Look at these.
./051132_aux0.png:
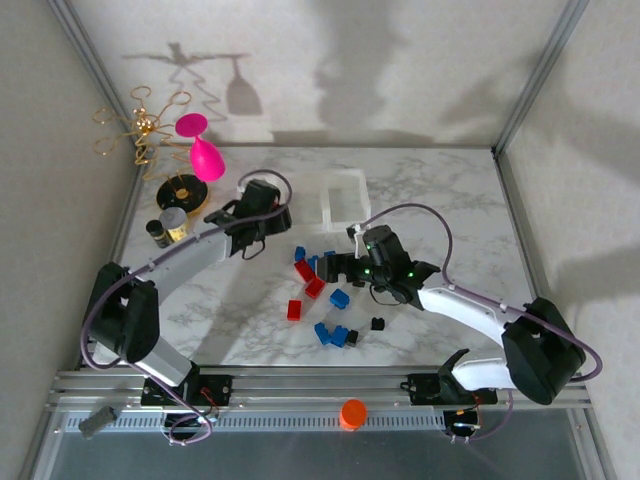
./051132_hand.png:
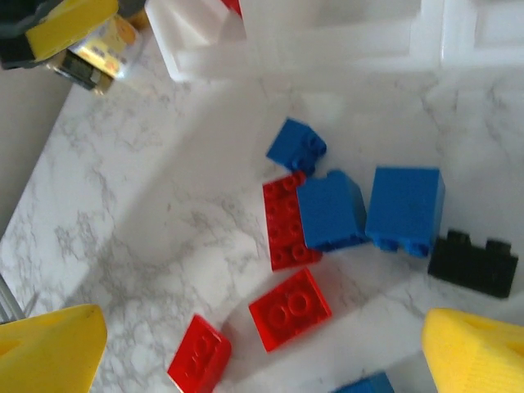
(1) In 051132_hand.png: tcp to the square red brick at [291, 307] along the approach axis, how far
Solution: 80 mm
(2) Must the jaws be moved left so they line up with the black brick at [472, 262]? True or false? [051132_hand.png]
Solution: false
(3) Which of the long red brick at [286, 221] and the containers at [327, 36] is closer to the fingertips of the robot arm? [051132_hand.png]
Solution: the long red brick
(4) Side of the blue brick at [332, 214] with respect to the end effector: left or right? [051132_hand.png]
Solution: right
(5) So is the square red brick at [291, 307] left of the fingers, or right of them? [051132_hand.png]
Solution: right
